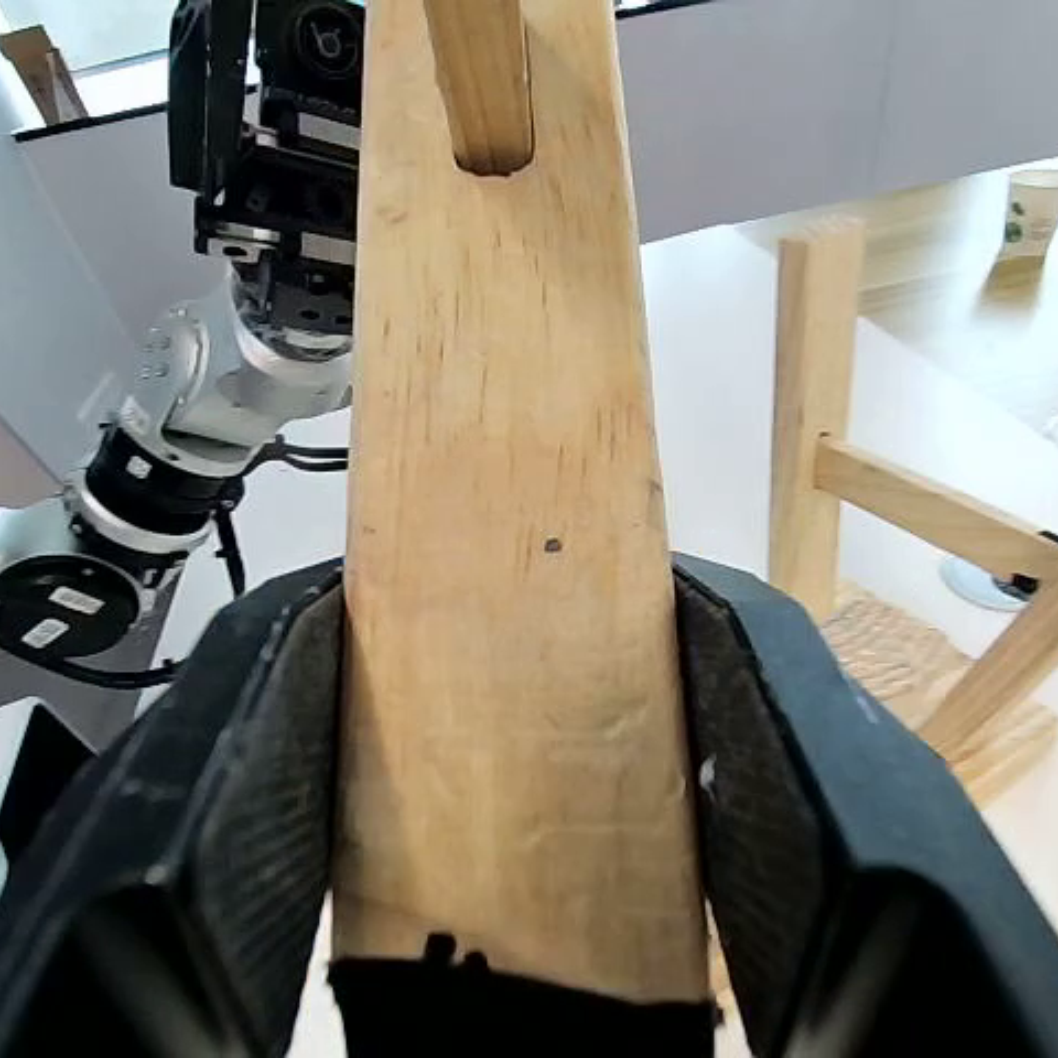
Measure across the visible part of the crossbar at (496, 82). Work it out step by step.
Physical size ≈ 1.2 cm
Opposite edges: (442, 92), (529, 77)
Size in the image = sqrt((529 - 442)^2 + (92 - 77)^2) = 88 px
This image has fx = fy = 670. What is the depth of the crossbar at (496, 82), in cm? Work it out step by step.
Distance = focal length * physical size / size in the image = 670 * 1.2 / 88 = 9.1 cm
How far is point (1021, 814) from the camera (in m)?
0.312
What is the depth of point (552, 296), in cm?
9.7
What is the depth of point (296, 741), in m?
0.069
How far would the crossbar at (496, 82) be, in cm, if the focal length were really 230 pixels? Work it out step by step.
Distance = focal length * physical size / size in the image = 230 * 1.2 / 88 = 3.1 cm
